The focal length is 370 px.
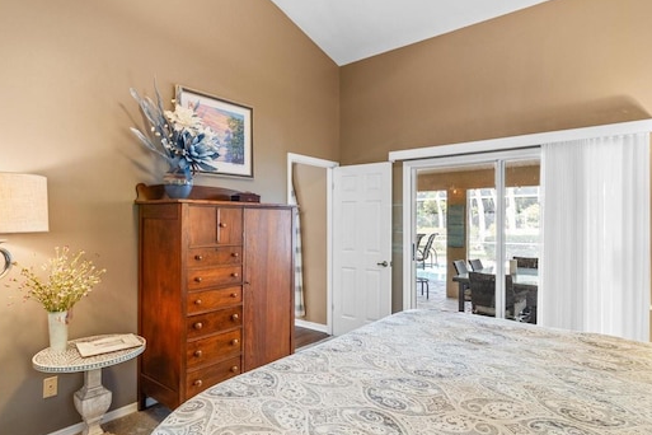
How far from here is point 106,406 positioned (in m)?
2.17

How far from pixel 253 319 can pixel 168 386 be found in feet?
2.34

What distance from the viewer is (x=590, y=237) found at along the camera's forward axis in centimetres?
301

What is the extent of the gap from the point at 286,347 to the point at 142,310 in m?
1.17

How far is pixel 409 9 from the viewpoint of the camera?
11.9 ft

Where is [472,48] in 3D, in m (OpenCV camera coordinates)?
(1.47, -1.68, 3.71)

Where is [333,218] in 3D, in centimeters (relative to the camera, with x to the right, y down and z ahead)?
(10, 1, 463)

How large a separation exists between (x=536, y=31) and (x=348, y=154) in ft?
7.37

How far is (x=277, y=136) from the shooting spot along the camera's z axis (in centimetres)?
388

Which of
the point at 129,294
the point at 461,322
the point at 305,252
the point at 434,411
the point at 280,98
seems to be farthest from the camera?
the point at 305,252

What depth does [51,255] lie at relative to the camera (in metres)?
2.32

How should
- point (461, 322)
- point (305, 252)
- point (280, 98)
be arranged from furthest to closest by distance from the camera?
1. point (305, 252)
2. point (280, 98)
3. point (461, 322)

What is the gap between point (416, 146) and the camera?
4.06 metres

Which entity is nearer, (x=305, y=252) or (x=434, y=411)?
(x=434, y=411)

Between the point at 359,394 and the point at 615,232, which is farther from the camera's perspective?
the point at 615,232

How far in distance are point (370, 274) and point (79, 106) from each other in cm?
317

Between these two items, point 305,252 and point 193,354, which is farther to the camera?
point 305,252

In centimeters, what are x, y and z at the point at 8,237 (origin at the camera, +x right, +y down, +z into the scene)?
(-185, 12, 218)

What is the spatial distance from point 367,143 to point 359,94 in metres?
0.61

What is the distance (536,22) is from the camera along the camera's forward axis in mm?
3347

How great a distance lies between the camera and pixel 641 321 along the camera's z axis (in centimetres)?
277

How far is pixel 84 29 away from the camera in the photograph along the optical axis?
249cm

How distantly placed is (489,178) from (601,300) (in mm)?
1428
